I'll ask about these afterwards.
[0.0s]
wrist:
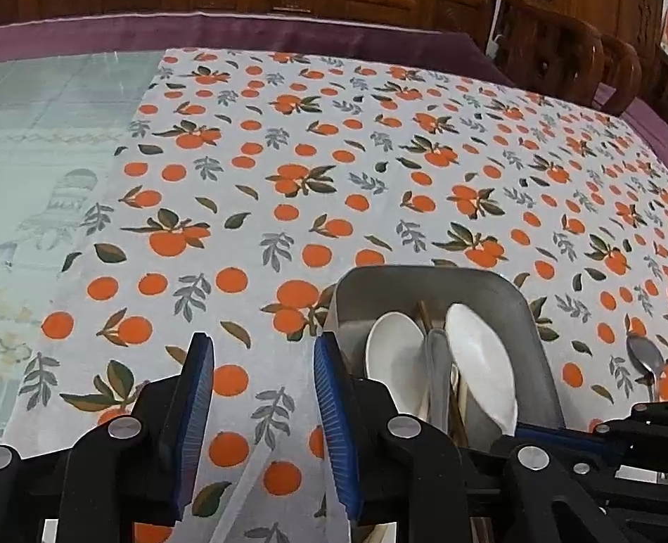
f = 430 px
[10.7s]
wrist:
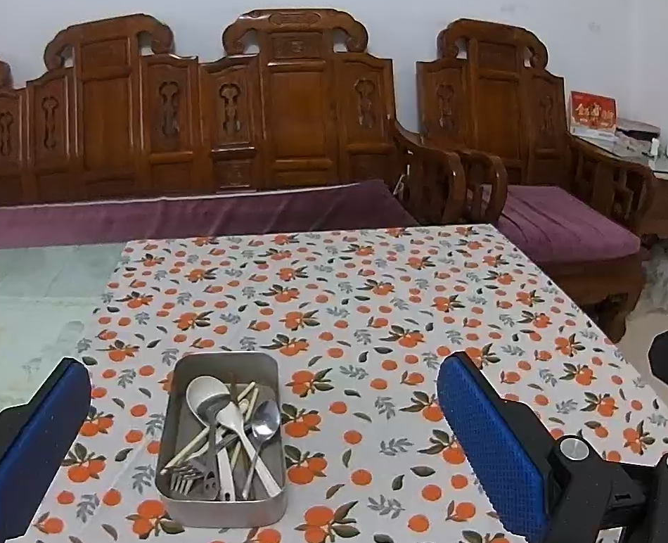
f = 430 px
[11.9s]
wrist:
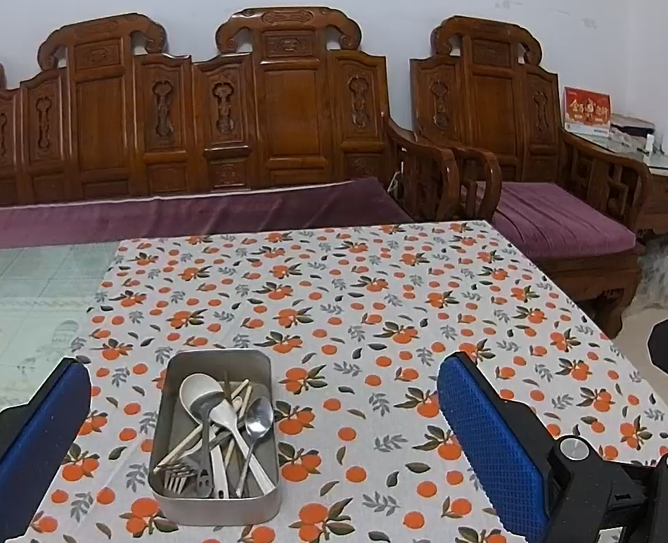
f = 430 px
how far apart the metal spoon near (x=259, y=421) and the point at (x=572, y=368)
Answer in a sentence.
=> The 3D distance between the metal spoon near (x=259, y=421) and the point at (x=572, y=368) comes to 44.8 centimeters.
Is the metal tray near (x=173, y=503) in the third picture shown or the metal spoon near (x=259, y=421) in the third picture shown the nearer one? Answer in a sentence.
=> Depth-wise, of the metal tray near (x=173, y=503) in the third picture shown and the metal spoon near (x=259, y=421) in the third picture shown, the nearer is the metal tray.
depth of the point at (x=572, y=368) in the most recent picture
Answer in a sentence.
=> The point at (x=572, y=368) in the most recent picture appears at a camera distance of 56.2 centimeters.
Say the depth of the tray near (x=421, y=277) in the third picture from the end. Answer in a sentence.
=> The tray near (x=421, y=277) in the third picture from the end lies at roughly 25.4 centimeters from the camera.
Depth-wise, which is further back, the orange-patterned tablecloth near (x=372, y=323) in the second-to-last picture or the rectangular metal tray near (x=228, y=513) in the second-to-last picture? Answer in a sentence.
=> Looking at the orange-patterned tablecloth near (x=372, y=323) in the second-to-last picture and the rectangular metal tray near (x=228, y=513) in the second-to-last picture, the one further back is the orange-patterned tablecloth.
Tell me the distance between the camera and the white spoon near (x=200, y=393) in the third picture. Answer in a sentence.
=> The estimated depth of the white spoon near (x=200, y=393) in the third picture from the camera is 47.9 centimeters.
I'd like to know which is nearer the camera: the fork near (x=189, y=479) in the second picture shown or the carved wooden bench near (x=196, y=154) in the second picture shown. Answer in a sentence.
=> Of the two, the fork near (x=189, y=479) in the second picture shown and the carved wooden bench near (x=196, y=154) in the second picture shown, the one nearest the camera is the fork.
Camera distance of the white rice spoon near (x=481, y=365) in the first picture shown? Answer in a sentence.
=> The distance between the lens and the white rice spoon near (x=481, y=365) in the first picture shown is 17.6 centimeters.
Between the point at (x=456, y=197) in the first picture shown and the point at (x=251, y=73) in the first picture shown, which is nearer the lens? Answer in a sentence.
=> Of the point at (x=456, y=197) in the first picture shown and the point at (x=251, y=73) in the first picture shown, the one nearer the lens is the point at (x=456, y=197) in the first picture shown.
